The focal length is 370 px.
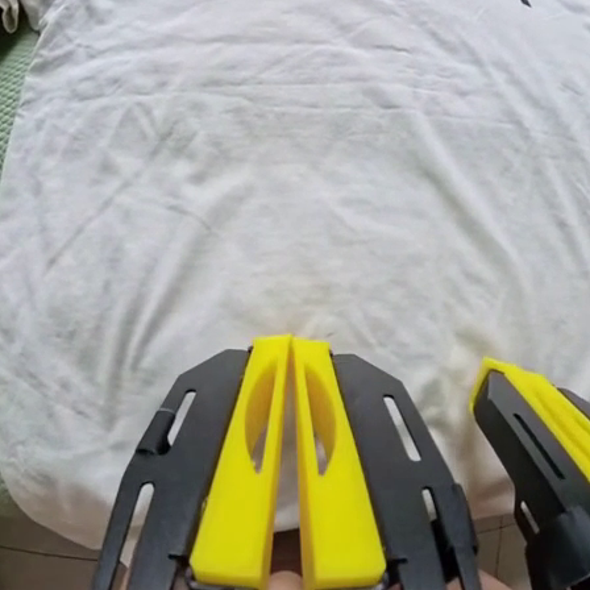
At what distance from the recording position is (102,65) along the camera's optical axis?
8.73 inches

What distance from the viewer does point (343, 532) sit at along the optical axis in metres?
0.06

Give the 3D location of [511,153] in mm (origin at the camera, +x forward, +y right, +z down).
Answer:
(222, 144, -101)

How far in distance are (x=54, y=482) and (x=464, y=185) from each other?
1.032 feet

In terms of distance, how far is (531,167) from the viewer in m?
0.22

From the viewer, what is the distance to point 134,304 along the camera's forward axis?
0.19 metres

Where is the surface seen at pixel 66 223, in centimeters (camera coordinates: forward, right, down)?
(20.1, -13.7, -4.9)

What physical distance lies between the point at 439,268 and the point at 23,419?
264 millimetres

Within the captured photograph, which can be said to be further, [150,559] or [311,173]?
[311,173]

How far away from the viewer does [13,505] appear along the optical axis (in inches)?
7.60

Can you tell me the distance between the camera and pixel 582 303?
20.5 centimetres

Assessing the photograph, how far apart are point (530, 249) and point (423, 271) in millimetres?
79

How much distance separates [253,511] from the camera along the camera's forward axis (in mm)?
66

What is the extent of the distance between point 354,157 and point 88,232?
0.532 ft

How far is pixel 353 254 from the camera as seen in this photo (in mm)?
202

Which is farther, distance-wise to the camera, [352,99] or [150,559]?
[352,99]

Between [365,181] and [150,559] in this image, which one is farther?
[365,181]

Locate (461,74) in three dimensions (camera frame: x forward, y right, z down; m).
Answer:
(0.233, 0.118, -0.164)

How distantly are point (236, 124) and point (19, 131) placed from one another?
15.7cm

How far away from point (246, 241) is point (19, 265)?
0.473ft

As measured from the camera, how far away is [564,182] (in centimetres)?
22.0
